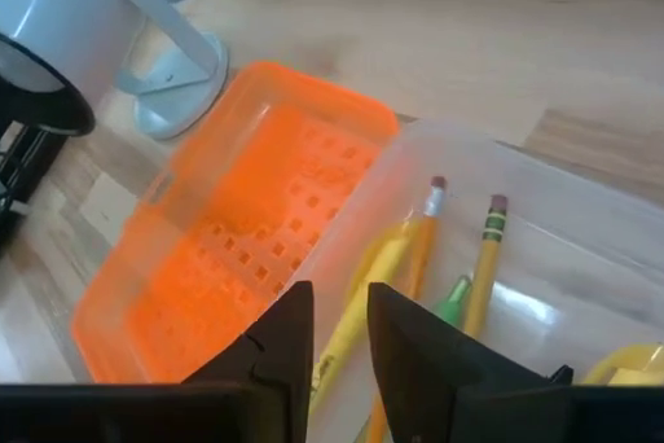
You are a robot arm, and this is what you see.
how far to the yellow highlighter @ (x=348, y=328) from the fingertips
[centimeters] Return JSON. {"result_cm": 9.0}
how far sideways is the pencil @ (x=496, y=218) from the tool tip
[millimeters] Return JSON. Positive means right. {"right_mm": 74}
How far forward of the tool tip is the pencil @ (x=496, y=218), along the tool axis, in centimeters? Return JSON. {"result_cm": 7.6}
